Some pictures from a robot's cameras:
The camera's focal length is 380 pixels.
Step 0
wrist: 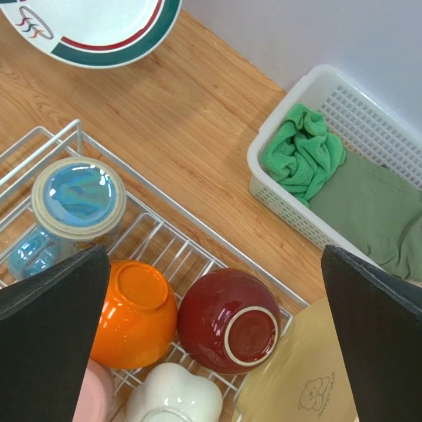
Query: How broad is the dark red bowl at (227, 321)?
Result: 10.3 cm
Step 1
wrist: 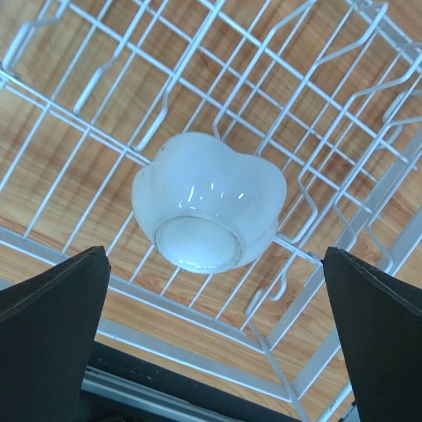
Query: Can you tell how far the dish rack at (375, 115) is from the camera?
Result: 33.8 cm
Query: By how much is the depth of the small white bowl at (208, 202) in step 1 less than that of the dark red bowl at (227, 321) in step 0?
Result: 16.6 cm
